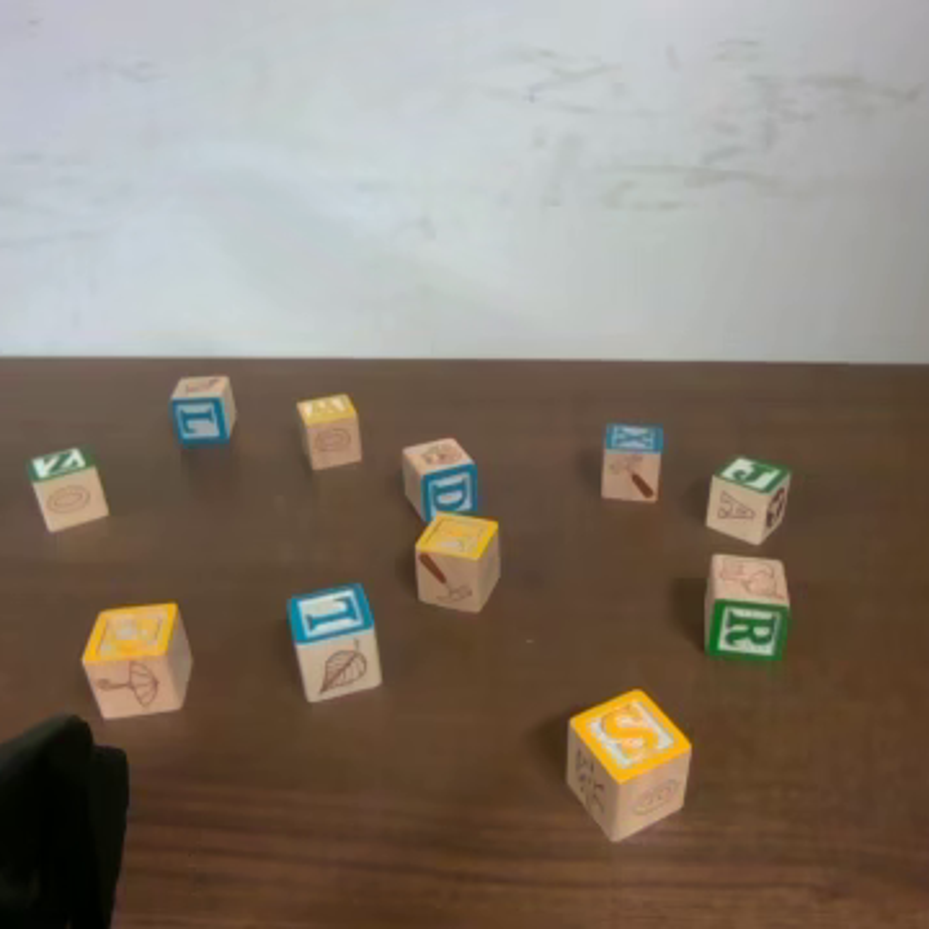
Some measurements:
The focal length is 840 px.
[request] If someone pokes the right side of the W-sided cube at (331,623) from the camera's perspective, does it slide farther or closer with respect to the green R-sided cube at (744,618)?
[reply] farther
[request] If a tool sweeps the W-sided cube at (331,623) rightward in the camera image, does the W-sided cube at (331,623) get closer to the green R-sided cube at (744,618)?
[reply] yes
